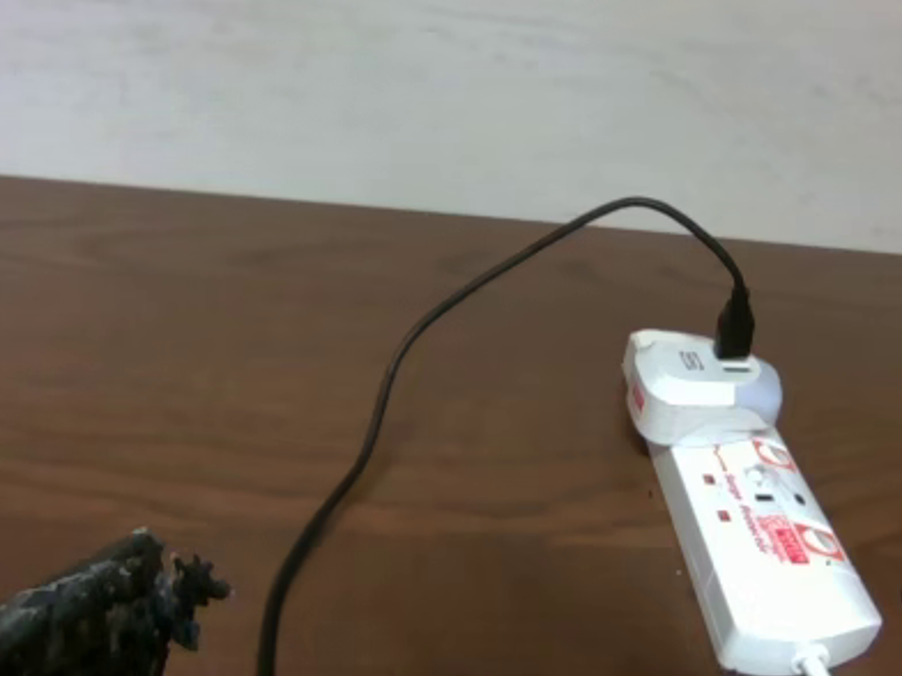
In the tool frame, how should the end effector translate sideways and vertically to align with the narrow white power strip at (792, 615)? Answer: Right by 9.5 cm / down by 13.7 cm.
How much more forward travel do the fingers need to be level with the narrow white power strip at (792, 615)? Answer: 13.5 cm.
